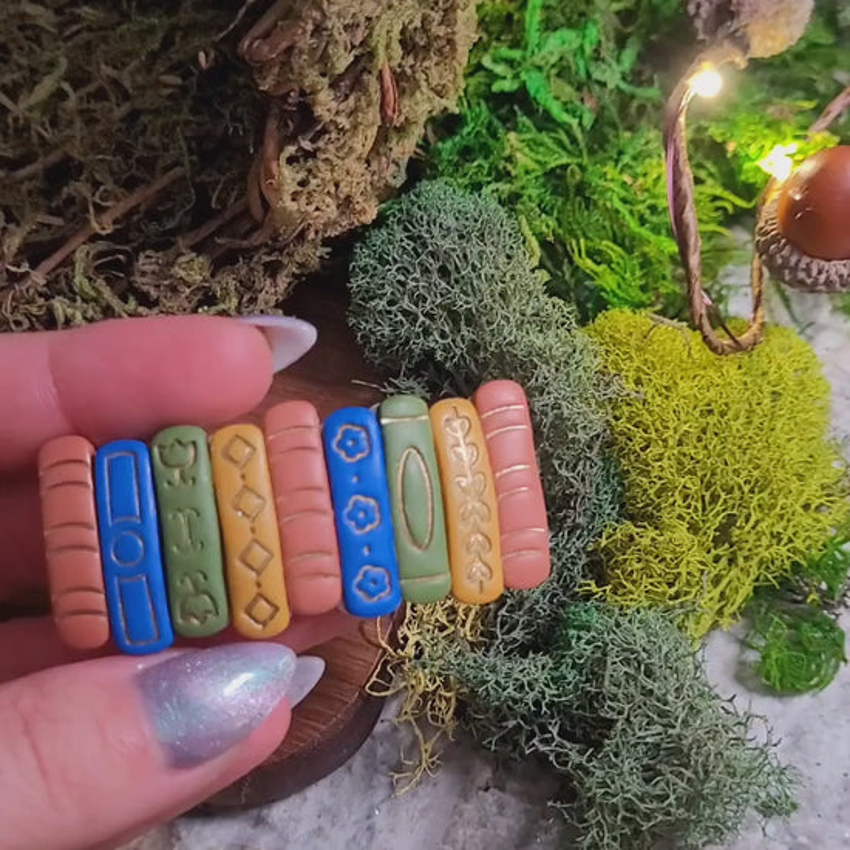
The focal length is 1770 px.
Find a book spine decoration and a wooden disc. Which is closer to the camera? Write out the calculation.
Book spine decoration: pixel (294, 520), depth ≈ 23.4 cm
Wooden disc: pixel (343, 654), depth ≈ 28.0 cm
Compare the depths: 23.4 < 28.0
Answer: book spine decoration
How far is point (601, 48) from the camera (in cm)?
30.6
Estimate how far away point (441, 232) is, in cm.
28.5
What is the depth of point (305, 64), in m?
0.236
